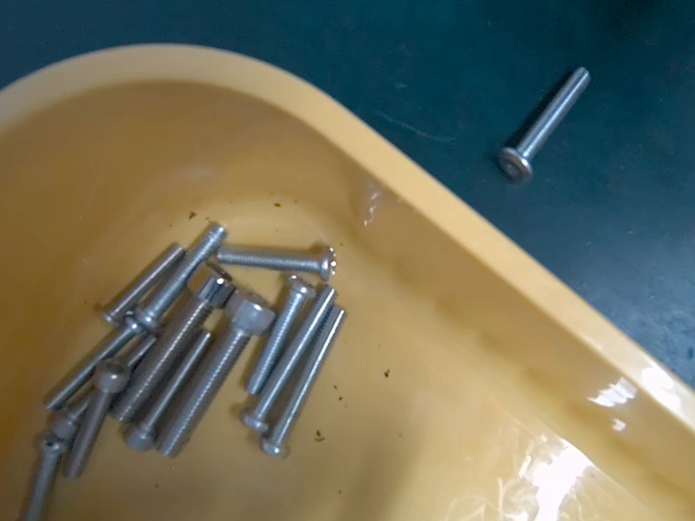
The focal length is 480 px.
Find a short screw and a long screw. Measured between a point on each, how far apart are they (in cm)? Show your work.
Short screw: pixel (254, 257), depth ≈ 13.4 cm
Long screw: pixel (254, 416), depth ≈ 13.2 cm
Gap in the image plane ≈ 4.1 cm
Depth gap = 13.4 - 13.2 = 0.2 cm
Straight-line distance = √(gap in the image plane² + depth gap²) = √(4.1² + 0.2²) = 4.1 cm
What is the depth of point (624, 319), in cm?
14.3
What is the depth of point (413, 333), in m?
0.138
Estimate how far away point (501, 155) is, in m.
0.140
